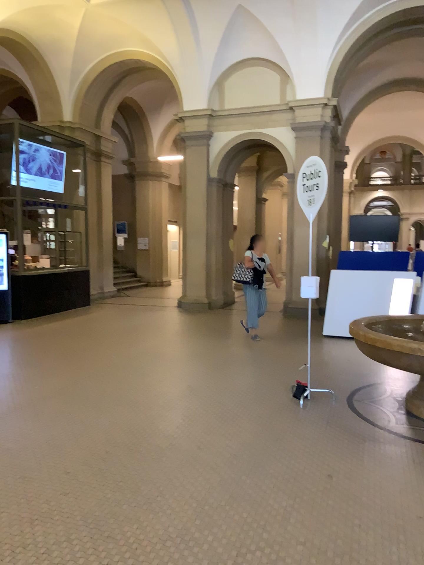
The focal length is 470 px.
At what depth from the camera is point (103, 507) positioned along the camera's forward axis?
2.79 meters

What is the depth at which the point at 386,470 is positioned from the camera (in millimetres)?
3281

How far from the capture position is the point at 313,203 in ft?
15.2

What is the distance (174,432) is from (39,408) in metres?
1.37

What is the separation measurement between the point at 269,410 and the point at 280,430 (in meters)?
0.44

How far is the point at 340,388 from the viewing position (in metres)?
4.86

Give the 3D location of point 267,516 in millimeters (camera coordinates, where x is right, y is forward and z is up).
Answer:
(326, 2730, -1397)

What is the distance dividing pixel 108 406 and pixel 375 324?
8.61 feet

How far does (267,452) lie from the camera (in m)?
3.52

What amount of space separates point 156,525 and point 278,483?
88cm

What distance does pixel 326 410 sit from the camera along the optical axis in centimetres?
434

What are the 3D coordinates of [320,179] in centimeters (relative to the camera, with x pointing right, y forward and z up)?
(107, 460, 96)

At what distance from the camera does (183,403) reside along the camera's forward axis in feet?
14.9

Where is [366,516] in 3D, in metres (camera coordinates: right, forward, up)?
(0.90, 2.73, -1.40)

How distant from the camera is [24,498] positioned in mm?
2875

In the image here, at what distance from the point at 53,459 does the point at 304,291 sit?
268 cm

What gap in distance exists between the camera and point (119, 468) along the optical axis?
10.7 ft
